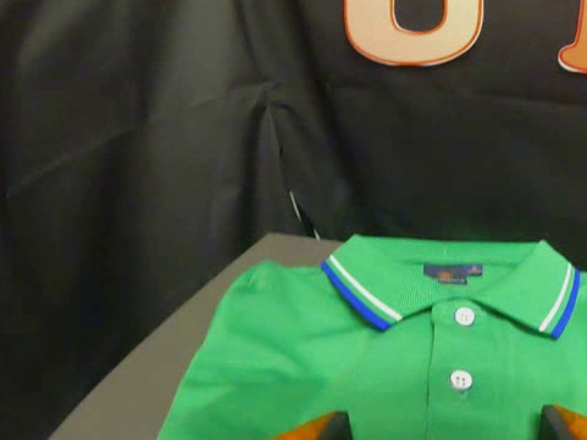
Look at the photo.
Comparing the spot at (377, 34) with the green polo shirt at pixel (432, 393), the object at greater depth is the spot at (377, 34).
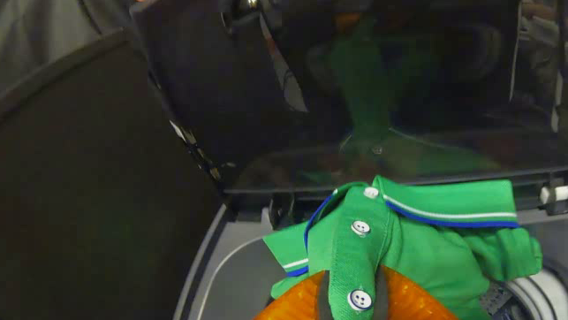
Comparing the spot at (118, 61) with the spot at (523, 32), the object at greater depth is the spot at (118, 61).
